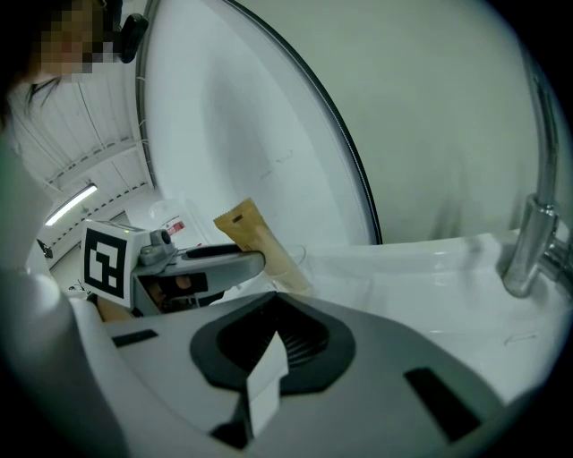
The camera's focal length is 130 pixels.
**Question:** I'd like the distance from the camera to the point at [331, 105]. (Unit: inches) No need to be exact. Reply in plain English.
**Answer:** Somewhere near 9in.

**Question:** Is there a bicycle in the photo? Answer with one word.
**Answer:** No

**Question:** How far is the wrapper located at [252, 235] from where the picture was taken? (Unit: inches) No need to be exact. Reply in plain English.
**Answer:** 5in.

**Question:** How much distance lies between the wrapper located at [252, 235] and the point at [218, 251], point to point? (Unit: inches) No need to be exact. Reply in plain English.
**Answer:** About 2in.

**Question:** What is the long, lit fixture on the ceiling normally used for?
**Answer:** It is normally used to light up a room.

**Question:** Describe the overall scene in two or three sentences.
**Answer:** A grey gripper with a black-and-white square marker reaches over a white, sink-like surface, with a tan packet near its jaw. A metal fixture stands on the right, and a curved panel with a dark edge rises behind. On the left, a white ceiling with a lit tube light can be seen.

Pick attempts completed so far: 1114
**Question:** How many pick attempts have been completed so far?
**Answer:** So far, 1114 pick attempts have been completed.

